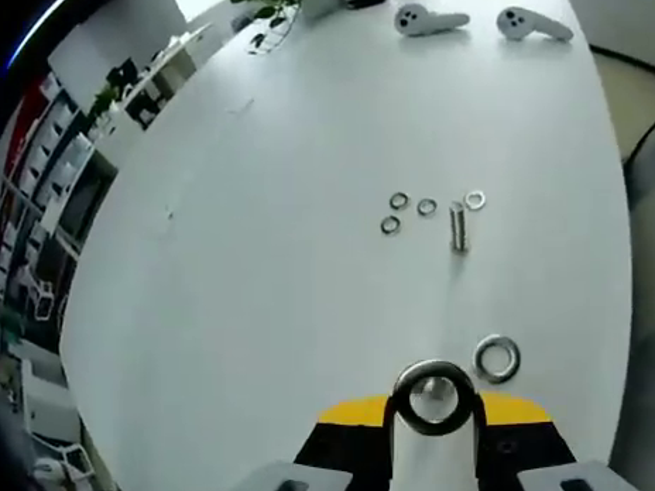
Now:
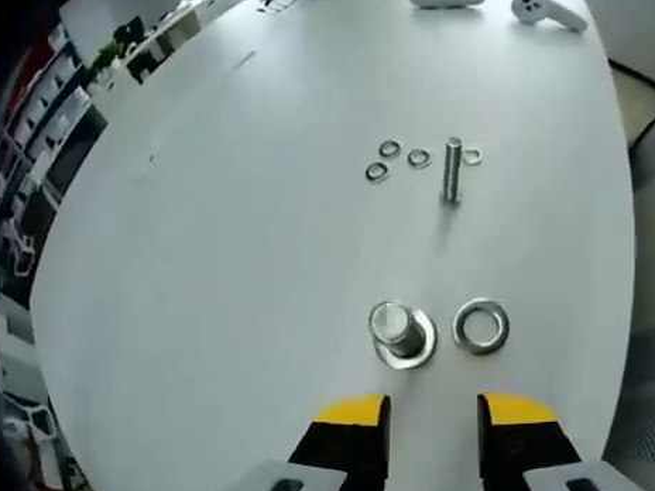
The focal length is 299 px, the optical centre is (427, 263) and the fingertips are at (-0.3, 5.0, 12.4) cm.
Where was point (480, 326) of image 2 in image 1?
[495, 359]
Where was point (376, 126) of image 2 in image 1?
[381, 171]
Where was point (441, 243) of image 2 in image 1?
[454, 288]
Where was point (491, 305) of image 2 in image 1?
[504, 340]
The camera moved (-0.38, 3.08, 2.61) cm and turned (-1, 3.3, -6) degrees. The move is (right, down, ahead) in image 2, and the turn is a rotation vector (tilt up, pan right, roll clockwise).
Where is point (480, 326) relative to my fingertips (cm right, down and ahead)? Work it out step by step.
In image 1: (495, 359)
Lens distortion: too large to triangulate
Estimated depth ≈ 18.4 cm
Right of the camera = (x − centre x) × depth ÷ focal length = (480 − 427) × 18.4 ÷ 299 = 3.3 cm
Down from the camera = (y − centre y) × depth ÷ focal length = (326 − 263) × 18.4 ÷ 299 = 3.9 cm
From the fingertips = (right, down, depth) − fingertips = (3.3, 3.9, 18.4) − (-0.3, 5.0, 12.4) = (3.6, -1.1, 6.0) cm
Between the fingers? no
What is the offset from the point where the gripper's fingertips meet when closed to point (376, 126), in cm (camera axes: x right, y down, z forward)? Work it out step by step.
In image 1: (381, 171)
Lens distortion: too large to triangulate
Estimated depth ≈ 25.6 cm
Right of the camera ≈ -4.8 cm
Down from the camera ≈ -12.8 cm
From the fingertips = (right, down, depth) − fingertips = (-4.8, -12.8, 25.6) − (-0.3, 5.0, 12.4) = (-4.5, -17.8, 13.2) cm
Between the fingers? no
